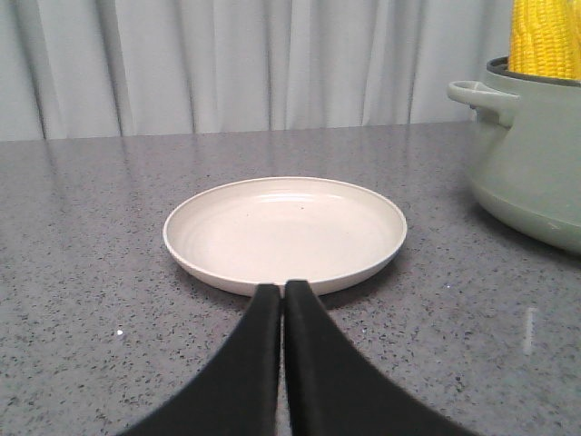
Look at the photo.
[request] Which side edge of the image, right or left, would the corn reach first if pushed sideways along the shortest route out?
[reply] right
[request] If you were moving the corn instead, would you move it left or right, as the camera sees it, to put it dead centre?
[reply] left
[request] If this photo were flipped left-to-right, on which side would the grey-green pot near (523,170) appear, right or left?
[reply] left
